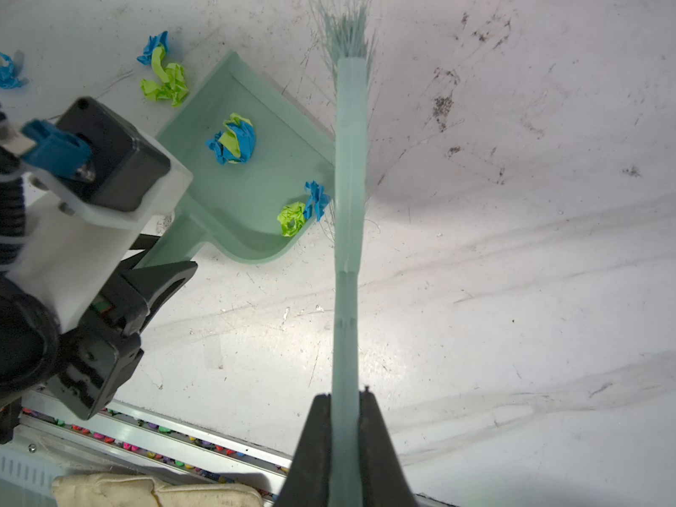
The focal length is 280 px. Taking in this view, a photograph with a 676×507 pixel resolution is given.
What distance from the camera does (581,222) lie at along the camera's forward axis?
0.23 metres

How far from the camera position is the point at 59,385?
0.16 m

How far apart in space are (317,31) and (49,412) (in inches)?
18.78

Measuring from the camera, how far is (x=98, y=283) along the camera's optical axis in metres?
0.13

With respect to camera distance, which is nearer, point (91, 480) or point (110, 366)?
point (110, 366)

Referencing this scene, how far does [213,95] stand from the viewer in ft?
0.83

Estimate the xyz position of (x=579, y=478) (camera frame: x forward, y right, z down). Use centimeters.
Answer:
(24.7, 20.8, 18.1)

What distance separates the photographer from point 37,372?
13.2 cm

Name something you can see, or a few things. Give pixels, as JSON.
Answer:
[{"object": "green brush", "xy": [349, 197]}]

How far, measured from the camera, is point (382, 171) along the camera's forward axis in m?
0.25

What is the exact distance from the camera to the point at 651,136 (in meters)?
0.22

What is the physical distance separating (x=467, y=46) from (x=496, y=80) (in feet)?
0.12

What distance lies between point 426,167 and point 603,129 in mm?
140

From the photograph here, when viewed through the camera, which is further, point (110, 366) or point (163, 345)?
point (163, 345)

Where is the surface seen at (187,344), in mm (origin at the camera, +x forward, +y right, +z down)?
(294, -152, 87)

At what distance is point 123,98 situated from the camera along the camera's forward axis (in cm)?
28.3

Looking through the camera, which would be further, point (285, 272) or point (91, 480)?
point (91, 480)

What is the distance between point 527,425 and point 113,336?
31.3cm
